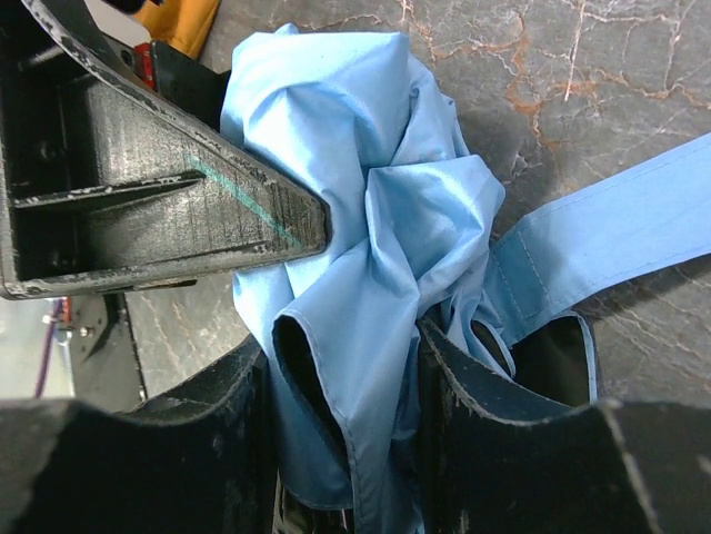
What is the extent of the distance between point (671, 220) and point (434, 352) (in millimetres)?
76

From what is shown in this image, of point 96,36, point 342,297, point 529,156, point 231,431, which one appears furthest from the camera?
point 529,156

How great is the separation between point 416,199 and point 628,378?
79 millimetres

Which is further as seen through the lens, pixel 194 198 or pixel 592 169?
pixel 592 169

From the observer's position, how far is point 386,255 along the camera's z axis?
10.8 centimetres

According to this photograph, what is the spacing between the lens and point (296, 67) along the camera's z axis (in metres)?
0.10

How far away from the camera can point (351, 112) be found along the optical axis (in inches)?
4.29

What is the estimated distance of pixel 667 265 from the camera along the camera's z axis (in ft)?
0.38

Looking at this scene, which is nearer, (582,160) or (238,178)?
(238,178)

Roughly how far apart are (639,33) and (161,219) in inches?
5.90

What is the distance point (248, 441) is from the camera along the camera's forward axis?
0.08m

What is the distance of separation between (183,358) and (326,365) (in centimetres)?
22.3

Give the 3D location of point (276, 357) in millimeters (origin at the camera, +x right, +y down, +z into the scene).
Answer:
(-18, 21, 103)

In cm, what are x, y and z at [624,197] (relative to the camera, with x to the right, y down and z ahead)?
(7.8, -2.1, 12.5)

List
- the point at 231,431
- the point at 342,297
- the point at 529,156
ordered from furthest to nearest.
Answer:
1. the point at 529,156
2. the point at 342,297
3. the point at 231,431

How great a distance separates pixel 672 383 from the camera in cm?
11.5

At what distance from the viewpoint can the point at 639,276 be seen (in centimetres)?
12.3

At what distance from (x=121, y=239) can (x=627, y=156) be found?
14.8 centimetres

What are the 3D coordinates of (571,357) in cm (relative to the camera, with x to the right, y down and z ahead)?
(6.6, 2.7, 13.1)

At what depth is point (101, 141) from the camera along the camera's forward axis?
0.12 meters

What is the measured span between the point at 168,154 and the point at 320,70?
45 mm

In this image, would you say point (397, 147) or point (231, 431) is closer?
point (231, 431)

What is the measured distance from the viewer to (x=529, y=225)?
0.453ft
